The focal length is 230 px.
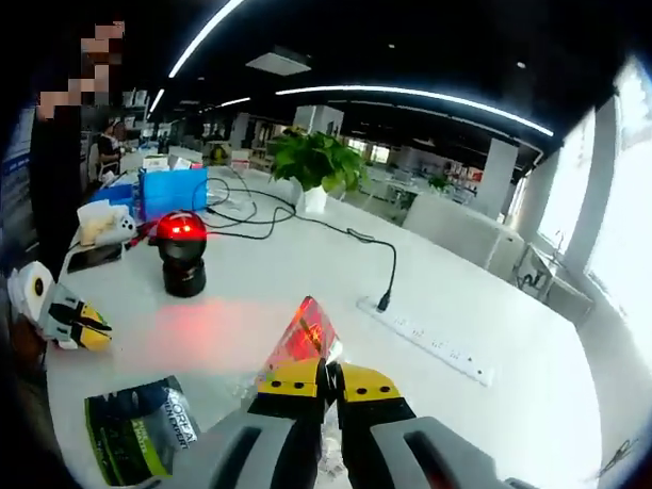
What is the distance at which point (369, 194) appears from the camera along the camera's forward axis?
14.721ft

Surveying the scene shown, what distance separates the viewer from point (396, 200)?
426.7cm

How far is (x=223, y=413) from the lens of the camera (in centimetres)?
17.4

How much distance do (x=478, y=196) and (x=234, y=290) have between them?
17.496 ft

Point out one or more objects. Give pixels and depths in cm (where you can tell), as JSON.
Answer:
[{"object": "scanner", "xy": [180, 251], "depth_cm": 29.5}, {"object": "flat pouch", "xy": [140, 426]}, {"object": "table", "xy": [496, 416]}]

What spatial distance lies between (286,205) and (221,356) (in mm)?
712

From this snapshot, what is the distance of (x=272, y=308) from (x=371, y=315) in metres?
0.17

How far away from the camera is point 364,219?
939mm

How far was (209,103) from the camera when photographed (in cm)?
488.9

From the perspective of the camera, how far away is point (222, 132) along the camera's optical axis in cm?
527.3

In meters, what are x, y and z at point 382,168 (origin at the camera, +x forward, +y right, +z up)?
(5.161, 1.367, 1.852)

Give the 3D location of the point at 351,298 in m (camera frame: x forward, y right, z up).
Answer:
(0.423, 0.048, -0.104)

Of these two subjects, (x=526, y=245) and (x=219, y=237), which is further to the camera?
(x=526, y=245)

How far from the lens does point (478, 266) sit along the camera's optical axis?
0.74 m

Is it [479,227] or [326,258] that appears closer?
[326,258]

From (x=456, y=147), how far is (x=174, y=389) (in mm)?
6079

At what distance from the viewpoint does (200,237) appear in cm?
31.2

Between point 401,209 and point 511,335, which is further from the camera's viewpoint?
point 401,209
